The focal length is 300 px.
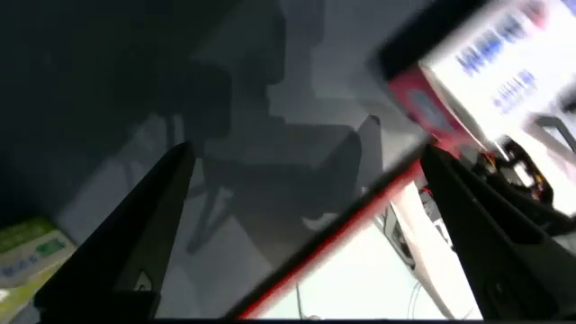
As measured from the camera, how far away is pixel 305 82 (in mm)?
174

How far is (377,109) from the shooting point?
172mm

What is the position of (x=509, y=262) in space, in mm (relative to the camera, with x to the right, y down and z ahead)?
(60, 25, 78)

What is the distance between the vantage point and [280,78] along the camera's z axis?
0.175m

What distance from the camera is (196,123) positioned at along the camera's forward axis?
0.184 meters

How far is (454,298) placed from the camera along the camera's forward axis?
0.918m

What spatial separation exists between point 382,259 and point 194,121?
1093 millimetres

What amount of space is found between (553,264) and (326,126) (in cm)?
12.2

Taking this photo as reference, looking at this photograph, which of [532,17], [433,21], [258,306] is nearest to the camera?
[532,17]

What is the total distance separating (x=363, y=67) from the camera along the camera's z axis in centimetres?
17.0

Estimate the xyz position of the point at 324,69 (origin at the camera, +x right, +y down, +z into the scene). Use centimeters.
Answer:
(2.2, -5.7, 17.2)

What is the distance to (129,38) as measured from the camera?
178mm

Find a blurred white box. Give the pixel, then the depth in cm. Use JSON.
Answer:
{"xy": [495, 54], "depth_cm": 11.3}

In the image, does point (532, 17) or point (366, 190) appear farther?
point (366, 190)

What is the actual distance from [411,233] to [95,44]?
0.906m

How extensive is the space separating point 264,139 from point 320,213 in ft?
0.190

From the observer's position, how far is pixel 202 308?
0.655 feet

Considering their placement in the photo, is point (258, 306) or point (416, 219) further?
point (416, 219)
